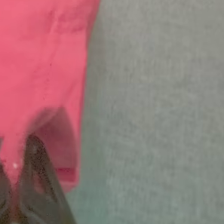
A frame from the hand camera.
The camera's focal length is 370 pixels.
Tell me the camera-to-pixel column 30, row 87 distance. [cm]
Depth: 16.2 cm.
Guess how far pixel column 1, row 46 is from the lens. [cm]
Roughly 17.5 cm from the viewpoint.
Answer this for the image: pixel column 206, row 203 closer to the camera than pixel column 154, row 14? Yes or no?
yes
